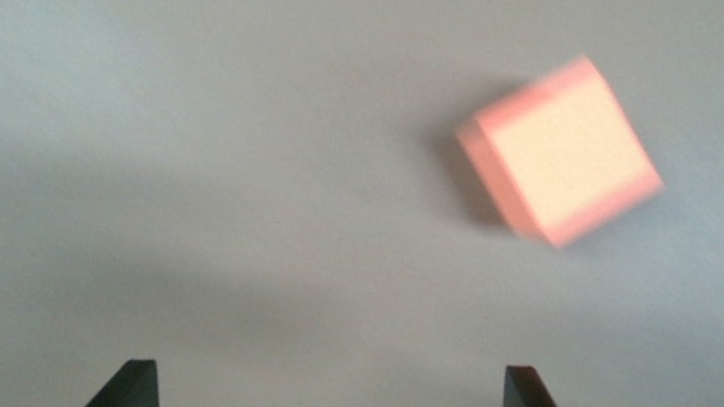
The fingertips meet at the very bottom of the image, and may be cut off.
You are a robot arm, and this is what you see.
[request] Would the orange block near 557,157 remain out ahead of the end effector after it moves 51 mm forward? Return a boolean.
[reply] True
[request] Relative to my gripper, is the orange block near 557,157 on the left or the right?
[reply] right
